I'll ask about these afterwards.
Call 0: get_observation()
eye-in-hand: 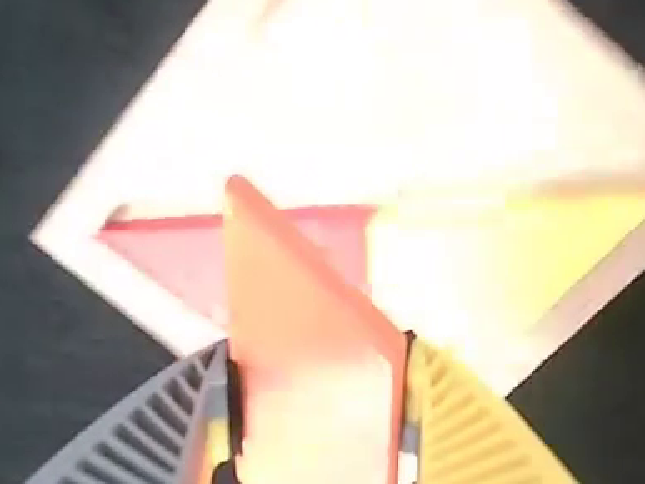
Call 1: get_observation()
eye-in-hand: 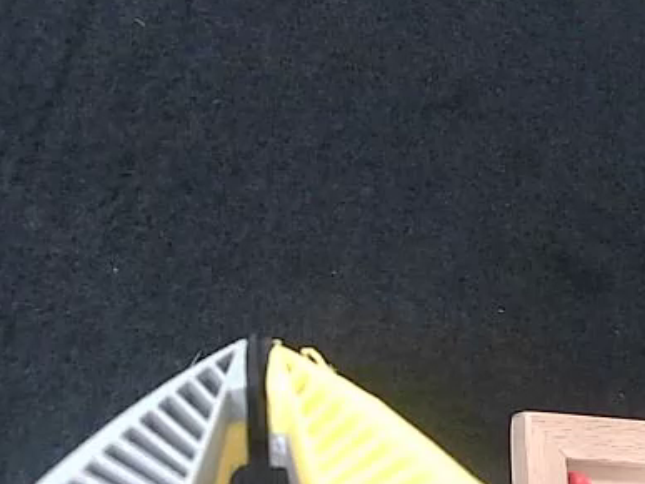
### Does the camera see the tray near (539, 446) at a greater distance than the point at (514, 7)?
No.

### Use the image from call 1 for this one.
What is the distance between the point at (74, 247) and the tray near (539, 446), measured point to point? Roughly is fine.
About 12 centimeters apart.

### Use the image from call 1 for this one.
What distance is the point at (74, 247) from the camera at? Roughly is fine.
Estimated at 18 centimeters.

